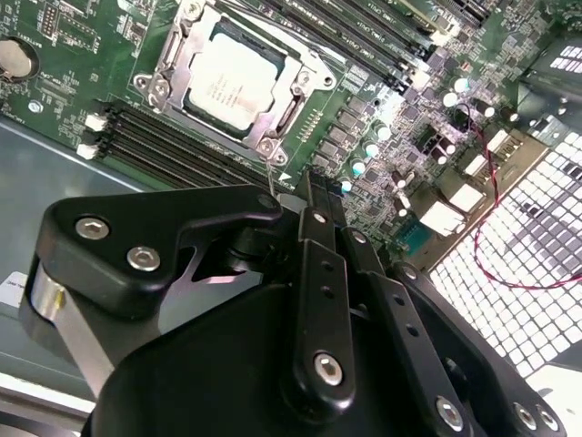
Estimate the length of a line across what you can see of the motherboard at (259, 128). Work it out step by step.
Actual size ≈ 30.3 cm
Opposite edges: (30, 128), (518, 128)
Size in the image = 518 - 30 = 488 px
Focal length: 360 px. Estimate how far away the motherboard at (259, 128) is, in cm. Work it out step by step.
Depth = focal length · actual size / size in the image = 360 · 30.3 / 488 = 22.4 cm
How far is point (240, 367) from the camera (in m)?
0.06
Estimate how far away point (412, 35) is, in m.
0.19
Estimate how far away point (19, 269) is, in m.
0.15
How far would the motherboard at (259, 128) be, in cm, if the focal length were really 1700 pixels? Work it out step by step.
Depth = focal length · actual size / size in the image = 1700 · 30.3 / 488 = 105.6 cm
